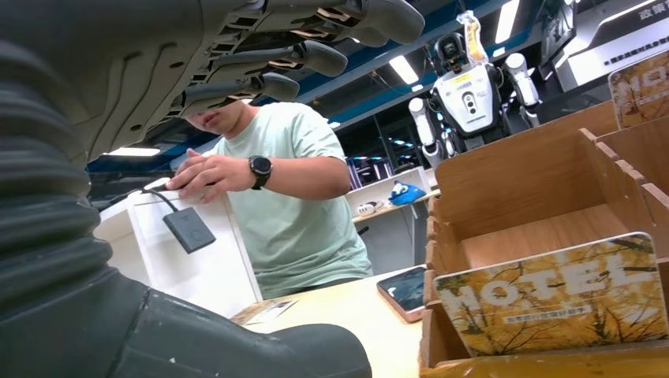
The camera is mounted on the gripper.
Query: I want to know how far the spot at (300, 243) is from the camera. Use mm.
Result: 933 mm.
